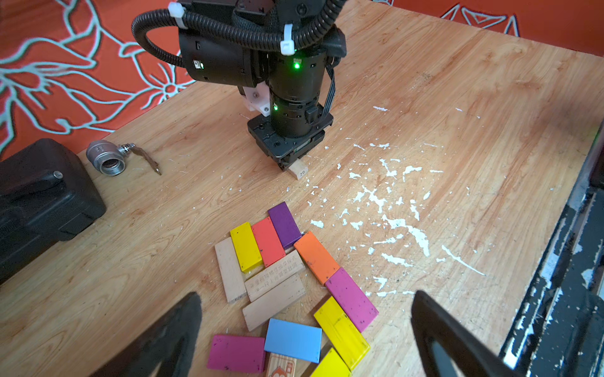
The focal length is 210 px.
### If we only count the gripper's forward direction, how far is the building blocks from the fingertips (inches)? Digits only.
4.9

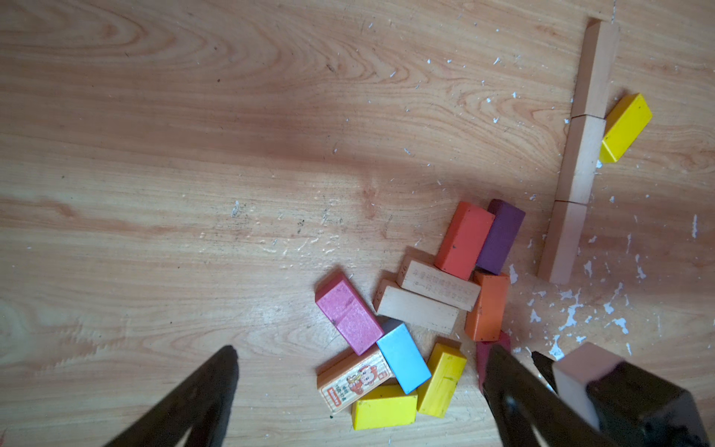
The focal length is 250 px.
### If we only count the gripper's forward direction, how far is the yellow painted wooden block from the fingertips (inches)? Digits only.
7.5

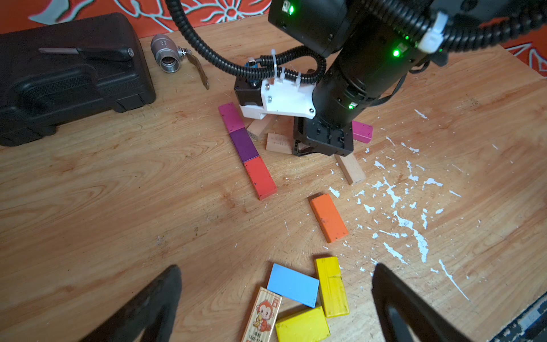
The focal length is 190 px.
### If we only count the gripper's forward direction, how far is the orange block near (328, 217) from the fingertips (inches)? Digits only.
5.9

